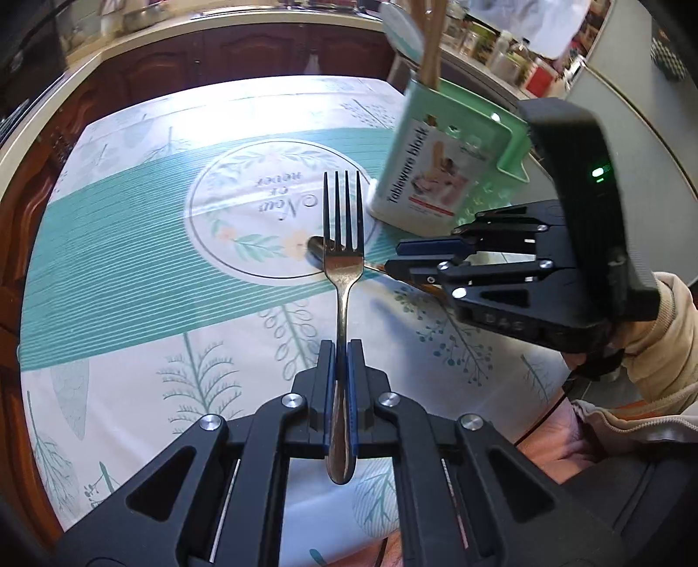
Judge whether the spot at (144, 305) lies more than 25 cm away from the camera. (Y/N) N
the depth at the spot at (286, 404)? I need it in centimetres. 7.8 cm
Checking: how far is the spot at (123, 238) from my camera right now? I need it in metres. 0.172 m
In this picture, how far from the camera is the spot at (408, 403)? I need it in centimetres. 7.9 cm
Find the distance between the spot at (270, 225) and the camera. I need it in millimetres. 208 mm
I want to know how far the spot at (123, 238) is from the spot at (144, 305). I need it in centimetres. 7.6 cm
